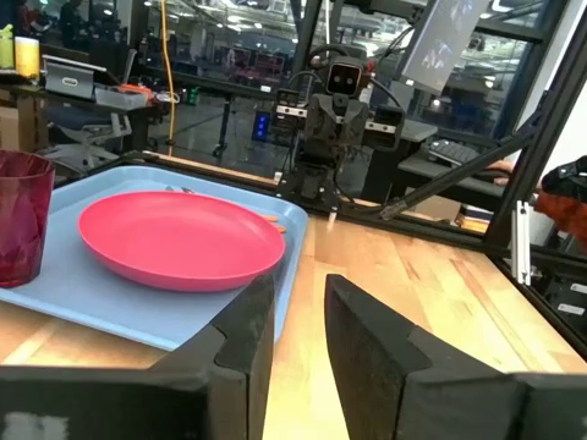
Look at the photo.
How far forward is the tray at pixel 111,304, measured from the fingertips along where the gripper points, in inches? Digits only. 9.5
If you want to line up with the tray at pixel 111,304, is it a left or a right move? left
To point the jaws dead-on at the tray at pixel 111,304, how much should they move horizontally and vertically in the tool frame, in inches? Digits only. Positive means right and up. (-6.3, -6.0)
